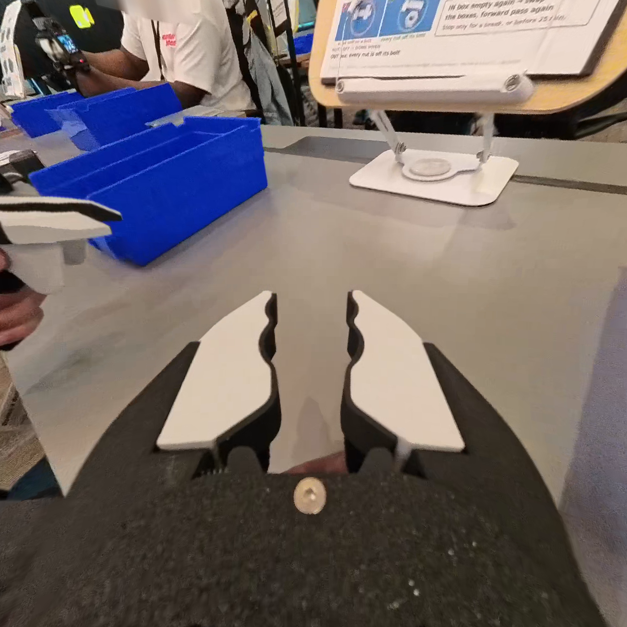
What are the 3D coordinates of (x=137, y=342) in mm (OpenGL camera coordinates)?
(-182, -30, -272)

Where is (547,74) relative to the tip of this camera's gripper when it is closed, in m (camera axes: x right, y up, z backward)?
(0.209, 0.204, -0.092)

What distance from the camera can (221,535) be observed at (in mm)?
44

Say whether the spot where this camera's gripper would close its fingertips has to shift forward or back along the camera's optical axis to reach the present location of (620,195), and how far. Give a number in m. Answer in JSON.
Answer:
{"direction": "forward", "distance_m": 0.180}

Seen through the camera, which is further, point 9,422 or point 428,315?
point 9,422

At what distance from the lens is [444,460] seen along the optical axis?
0.194ft

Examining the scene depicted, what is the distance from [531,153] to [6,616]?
2.464ft

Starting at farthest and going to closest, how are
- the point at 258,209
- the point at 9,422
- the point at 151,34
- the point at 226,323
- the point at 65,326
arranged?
the point at 151,34, the point at 9,422, the point at 258,209, the point at 65,326, the point at 226,323

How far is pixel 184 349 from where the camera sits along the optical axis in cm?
8.9

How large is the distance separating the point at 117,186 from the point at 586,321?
0.480m

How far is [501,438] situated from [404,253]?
27.2cm

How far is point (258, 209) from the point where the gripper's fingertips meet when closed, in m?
0.347

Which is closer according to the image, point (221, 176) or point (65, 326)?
point (65, 326)

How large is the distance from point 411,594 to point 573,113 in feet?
5.428

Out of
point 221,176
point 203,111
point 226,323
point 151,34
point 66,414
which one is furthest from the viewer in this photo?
point 151,34

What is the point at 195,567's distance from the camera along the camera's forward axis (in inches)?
1.61

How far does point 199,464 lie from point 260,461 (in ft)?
0.459

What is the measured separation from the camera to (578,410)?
174mm

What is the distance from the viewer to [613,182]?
34.3 centimetres

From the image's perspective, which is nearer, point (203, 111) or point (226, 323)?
point (226, 323)

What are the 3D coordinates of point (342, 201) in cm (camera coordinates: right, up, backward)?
(4.5, 17.8, -41.6)

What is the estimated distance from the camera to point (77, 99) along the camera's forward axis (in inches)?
45.02

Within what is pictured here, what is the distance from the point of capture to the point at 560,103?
0.781 ft

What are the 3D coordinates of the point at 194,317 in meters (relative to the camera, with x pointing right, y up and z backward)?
(-0.129, -0.004, -0.285)

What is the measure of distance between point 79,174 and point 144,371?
39.2 cm

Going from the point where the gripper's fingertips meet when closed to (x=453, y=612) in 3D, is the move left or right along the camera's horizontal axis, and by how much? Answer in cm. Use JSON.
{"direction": "right", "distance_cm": 2.0}

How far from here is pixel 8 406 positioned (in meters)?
0.511
